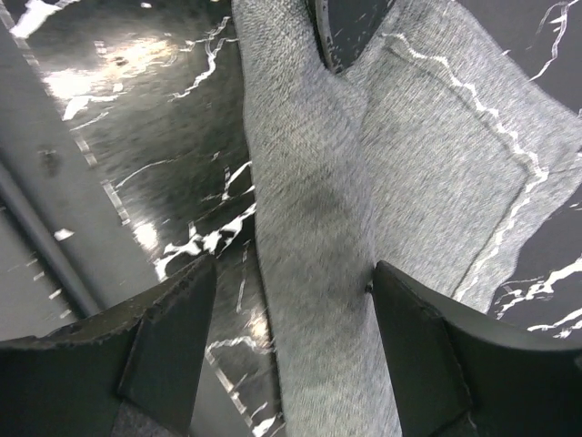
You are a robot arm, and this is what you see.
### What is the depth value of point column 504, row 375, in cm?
Point column 504, row 375 sits about 5.5 centimetres away.

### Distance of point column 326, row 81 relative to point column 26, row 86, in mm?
Straight line: 126 millimetres.

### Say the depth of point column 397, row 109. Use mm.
That's 185 millimetres.

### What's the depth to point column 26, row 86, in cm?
About 14.6 centimetres from the camera.

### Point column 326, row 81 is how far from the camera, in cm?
It's about 16.0 centimetres away.

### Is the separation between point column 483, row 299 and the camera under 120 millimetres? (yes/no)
no

